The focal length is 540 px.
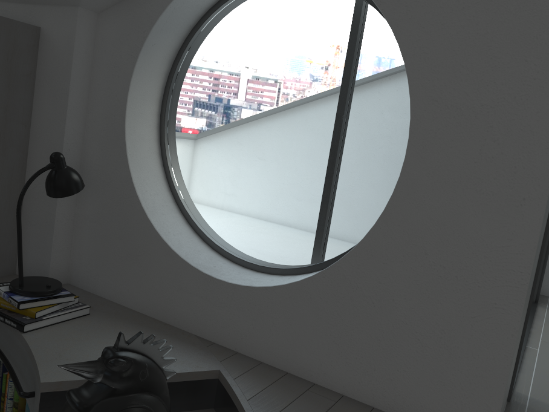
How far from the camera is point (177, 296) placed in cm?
262

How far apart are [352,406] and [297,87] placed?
32.2m

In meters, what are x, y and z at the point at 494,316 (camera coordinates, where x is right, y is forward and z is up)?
(0.78, 1.92, -0.39)

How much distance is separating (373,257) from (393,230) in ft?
0.45

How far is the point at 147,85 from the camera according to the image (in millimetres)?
2813

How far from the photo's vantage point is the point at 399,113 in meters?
38.3

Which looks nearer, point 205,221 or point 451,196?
point 451,196

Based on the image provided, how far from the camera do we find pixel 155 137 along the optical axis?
9.63 ft

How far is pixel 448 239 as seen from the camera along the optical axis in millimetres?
1981

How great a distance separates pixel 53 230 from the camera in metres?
2.85

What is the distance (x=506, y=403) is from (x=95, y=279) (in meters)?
2.11

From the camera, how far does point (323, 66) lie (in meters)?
33.1

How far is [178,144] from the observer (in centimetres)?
2254

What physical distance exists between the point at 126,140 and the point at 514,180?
6.03 ft

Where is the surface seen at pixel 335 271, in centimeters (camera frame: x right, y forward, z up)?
(25, 221, -27)

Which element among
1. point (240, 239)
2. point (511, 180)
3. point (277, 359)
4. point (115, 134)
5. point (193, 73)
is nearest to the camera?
point (511, 180)

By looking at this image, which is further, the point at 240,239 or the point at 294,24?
the point at 294,24

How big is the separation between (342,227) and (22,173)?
3699cm

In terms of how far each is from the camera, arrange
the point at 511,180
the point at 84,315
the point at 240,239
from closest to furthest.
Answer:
1. the point at 511,180
2. the point at 84,315
3. the point at 240,239

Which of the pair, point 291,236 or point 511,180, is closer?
point 511,180

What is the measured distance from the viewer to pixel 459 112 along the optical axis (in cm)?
194

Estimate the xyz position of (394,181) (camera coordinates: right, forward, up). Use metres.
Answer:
(8.65, 38.66, 1.75)

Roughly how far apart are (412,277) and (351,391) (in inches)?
21.4
